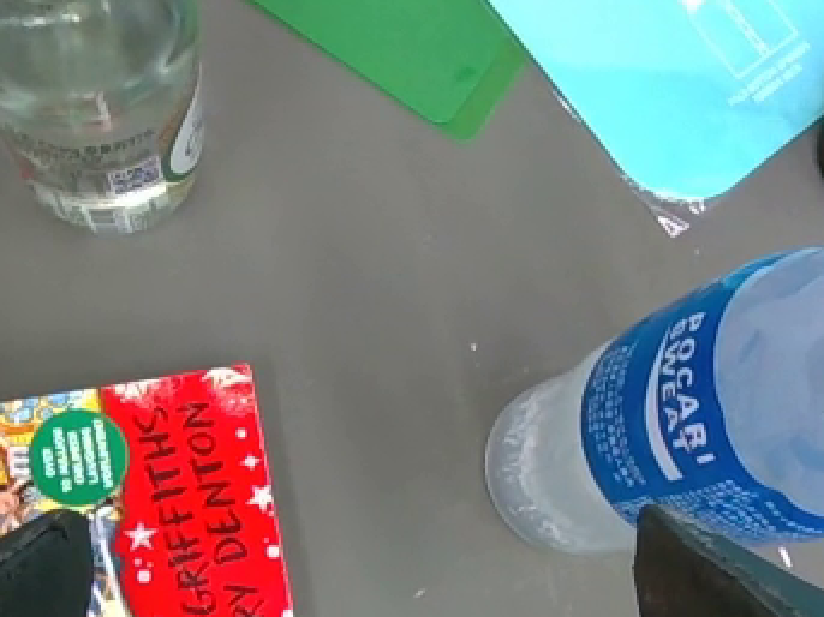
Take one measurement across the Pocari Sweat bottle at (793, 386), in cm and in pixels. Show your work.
Real span: about 5.9 cm
Endpoints: (779, 257), (811, 538)
Apparent span = sqrt((811 - 779)^2 + (538 - 257)^2) = 283 px
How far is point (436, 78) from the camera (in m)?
0.367
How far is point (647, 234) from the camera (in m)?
0.369
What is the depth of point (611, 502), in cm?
24.9
